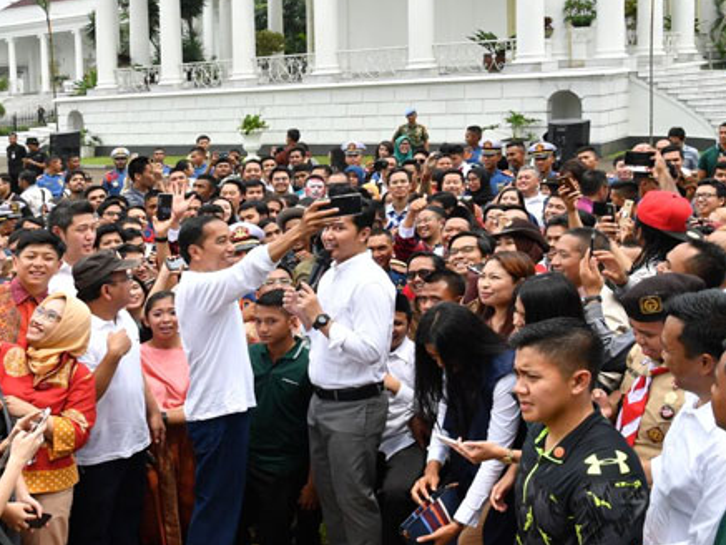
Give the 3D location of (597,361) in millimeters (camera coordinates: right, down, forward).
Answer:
(850, 322, 3599)

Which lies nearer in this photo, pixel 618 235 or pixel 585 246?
pixel 585 246

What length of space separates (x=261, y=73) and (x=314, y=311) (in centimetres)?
2766

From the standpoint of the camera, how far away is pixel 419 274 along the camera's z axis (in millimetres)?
6551

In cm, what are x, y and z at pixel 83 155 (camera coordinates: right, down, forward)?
(-953, -400, 3359)

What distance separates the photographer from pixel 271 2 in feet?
120

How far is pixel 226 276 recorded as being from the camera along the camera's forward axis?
16.3 ft

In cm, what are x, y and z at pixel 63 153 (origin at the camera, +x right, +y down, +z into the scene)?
(-627, -249, 2063)

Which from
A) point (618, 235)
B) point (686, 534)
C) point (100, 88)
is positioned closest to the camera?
point (686, 534)

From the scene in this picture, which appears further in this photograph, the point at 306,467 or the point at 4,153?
the point at 4,153

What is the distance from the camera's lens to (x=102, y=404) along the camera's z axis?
205 inches

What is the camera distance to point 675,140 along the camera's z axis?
46.9 ft

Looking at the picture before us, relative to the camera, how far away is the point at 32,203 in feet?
44.2

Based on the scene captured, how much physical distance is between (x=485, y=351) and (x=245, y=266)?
1.25m

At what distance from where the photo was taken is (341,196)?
461 centimetres

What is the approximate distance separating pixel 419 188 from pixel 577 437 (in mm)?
8992

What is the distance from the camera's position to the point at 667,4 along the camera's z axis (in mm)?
33473

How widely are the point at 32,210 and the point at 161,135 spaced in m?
19.5

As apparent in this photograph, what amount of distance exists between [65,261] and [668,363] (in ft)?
15.5

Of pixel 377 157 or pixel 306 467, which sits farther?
pixel 377 157

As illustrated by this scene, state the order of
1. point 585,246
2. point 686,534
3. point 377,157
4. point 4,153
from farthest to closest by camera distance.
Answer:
point 4,153, point 377,157, point 585,246, point 686,534

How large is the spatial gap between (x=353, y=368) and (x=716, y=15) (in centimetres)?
3136

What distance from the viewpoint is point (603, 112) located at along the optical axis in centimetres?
2434
